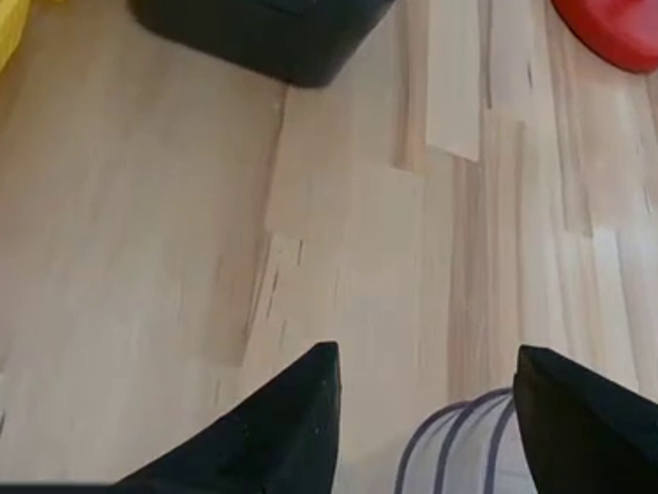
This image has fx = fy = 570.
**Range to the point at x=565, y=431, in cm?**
about 8.0 cm

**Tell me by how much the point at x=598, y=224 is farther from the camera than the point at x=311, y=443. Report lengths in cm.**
about 32.5 cm

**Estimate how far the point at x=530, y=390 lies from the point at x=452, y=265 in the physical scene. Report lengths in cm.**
about 24.6 cm

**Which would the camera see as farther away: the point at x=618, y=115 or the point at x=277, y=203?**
the point at x=618, y=115

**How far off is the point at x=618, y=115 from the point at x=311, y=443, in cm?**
about 48.1 cm

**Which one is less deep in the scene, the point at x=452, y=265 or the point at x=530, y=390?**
the point at x=530, y=390

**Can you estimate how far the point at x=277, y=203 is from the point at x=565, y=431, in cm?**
about 24.4 cm

